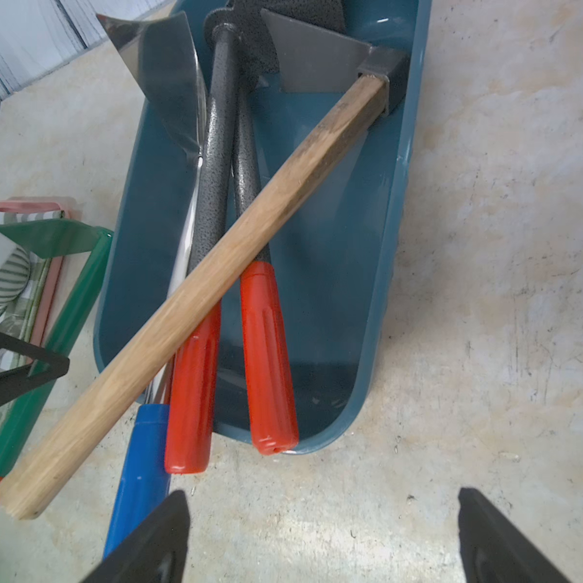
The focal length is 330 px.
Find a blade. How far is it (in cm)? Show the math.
Pixel: (155, 47)
Endpoints: (141, 89), (196, 55)
Apparent size = √((196 - 141)² + (89 - 55)²) = 65 px
Real size ≈ 5.0 cm
Distance = focal length × real size / apparent size = 330 × 5.0 / 65 = 25.4 cm
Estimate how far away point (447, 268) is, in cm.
23.8
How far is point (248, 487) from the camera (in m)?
0.278
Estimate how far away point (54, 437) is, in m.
0.171
